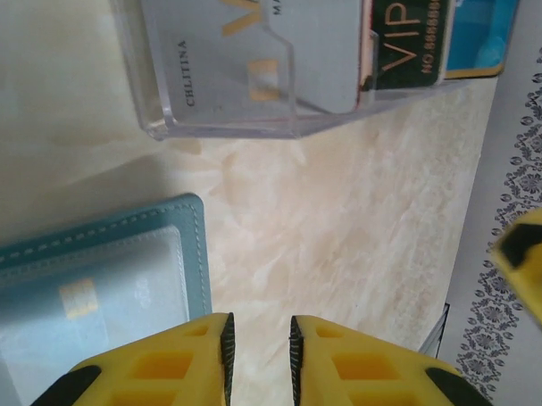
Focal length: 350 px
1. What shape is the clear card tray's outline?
It looks rectangular with rounded corners.
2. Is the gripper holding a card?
No, there is nothing between the gripper's fingers.
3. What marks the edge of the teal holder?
A line of pale stitching runs along its edge.
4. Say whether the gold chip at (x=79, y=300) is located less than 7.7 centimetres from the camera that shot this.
no
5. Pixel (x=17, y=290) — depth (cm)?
Around 8.6 centimetres.
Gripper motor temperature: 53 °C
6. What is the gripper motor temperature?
53 °C
